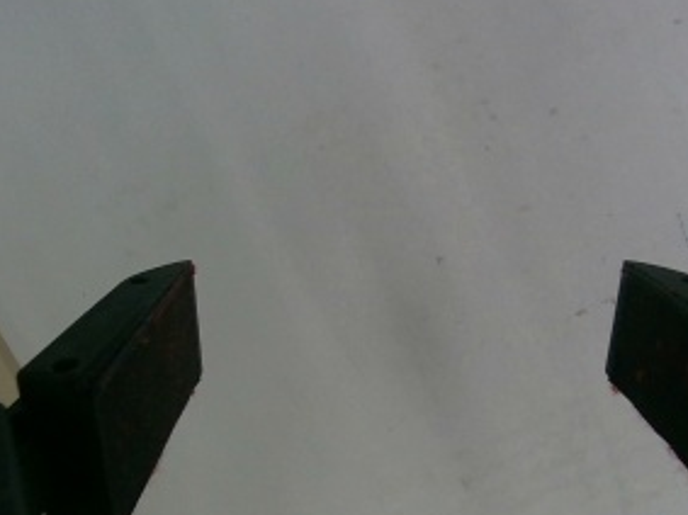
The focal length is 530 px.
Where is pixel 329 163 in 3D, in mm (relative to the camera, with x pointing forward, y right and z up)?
(188, -5, 33)

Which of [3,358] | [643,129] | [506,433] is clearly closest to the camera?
[643,129]

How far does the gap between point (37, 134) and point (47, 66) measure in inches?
0.96

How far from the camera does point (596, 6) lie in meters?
0.171

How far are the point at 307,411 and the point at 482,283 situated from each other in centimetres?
8.5

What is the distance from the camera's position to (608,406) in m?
0.201

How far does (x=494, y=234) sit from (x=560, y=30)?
71 millimetres

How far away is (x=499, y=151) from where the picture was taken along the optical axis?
0.183 meters

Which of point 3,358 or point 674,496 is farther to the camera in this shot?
point 3,358

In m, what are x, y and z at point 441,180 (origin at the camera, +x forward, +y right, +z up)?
(0.187, 0.034, 0.027)

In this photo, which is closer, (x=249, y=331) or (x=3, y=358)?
(x=249, y=331)

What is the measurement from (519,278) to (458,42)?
3.36 inches

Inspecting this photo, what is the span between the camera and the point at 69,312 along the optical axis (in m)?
0.207

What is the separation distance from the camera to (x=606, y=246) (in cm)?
18.8

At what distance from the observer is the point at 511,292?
0.635 feet

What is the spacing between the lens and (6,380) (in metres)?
0.329

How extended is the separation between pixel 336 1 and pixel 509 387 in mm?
153

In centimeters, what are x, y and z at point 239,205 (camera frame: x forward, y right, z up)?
(19.4, -3.8, 1.9)

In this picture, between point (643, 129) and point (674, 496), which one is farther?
point (674, 496)

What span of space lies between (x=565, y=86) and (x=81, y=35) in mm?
168

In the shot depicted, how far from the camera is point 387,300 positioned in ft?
0.648

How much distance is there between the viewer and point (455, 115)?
0.596ft

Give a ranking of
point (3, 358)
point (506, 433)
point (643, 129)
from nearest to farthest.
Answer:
point (643, 129) → point (506, 433) → point (3, 358)
